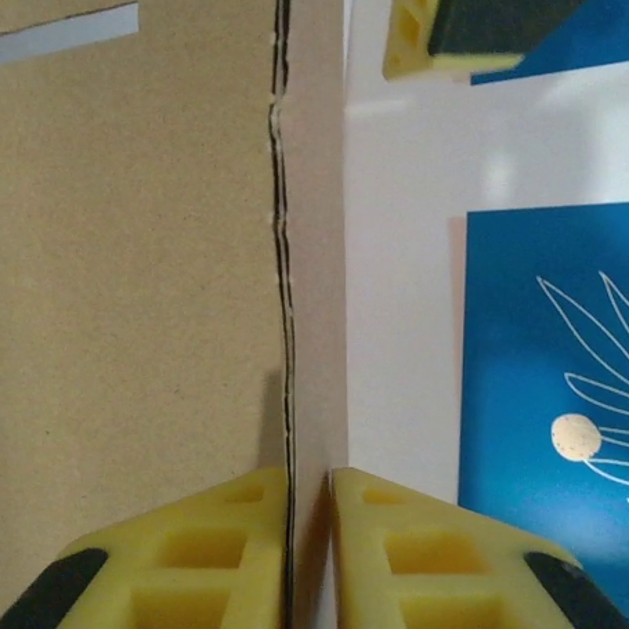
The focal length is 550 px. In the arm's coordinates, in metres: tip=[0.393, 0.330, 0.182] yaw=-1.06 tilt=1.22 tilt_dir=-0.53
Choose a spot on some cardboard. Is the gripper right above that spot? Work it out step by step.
Cardboard: at (91, 369)
Where the gripper would land: (124, 462)
Error right in the picture ≈ -0.001 m
Error up in the picture ≈ 0.019 m
Picture right, in the arm's axes = (cos(yaw), sin(yaw)) = (cos(-1.06), sin(-1.06)) = (0.489, -0.872)
Picture up, in the arm's axes = (-sin(yaw), cos(yaw)) = (0.872, 0.489)
Move = error right × picture right + error up × picture up = -0.001 × (0.489, -0.872) + 0.019 × (0.872, 0.489) = (0.016, 0.010) m
New position = tip + move = (0.393, 0.330) + (0.016, 0.010) = (0.409, 0.340) m
Distance to move = √(0.016² + 0.010²) = 0.019 m
Lined up (within 0.02 m)? 0.019 < 0.02, so yes
